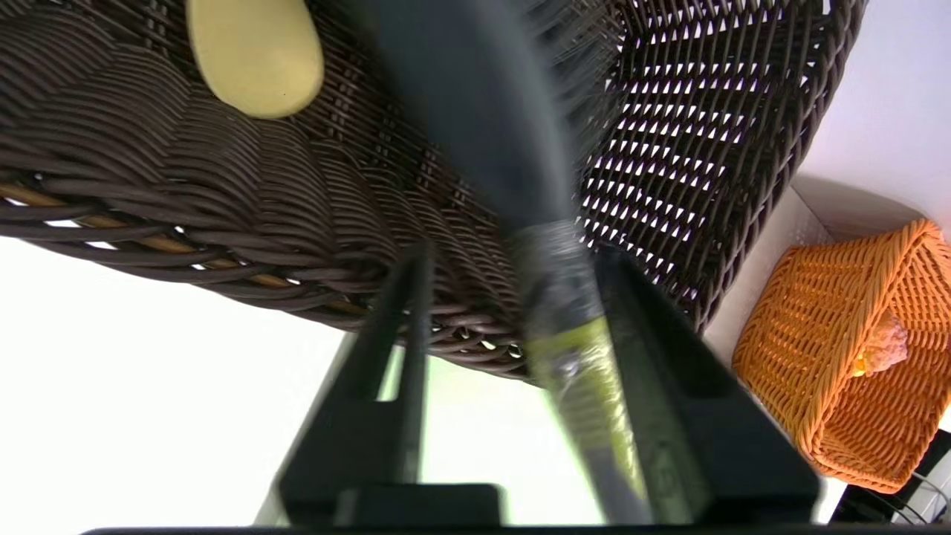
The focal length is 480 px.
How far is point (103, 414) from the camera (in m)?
0.185
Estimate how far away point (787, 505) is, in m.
0.070
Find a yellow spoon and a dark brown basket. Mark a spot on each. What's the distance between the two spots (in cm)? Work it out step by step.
Yellow spoon: at (255, 45), depth ≈ 15.6 cm
Dark brown basket: at (265, 210), depth ≈ 11.4 cm
Offset across the image ≈ 6.3 cm
Depth offset = 15.6 - 11.4 = 4.2 cm
Distance = √(offset across the image² + depth offset²) = √(6.3² + 4.2²) = 7.6 cm
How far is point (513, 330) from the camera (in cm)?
14.8
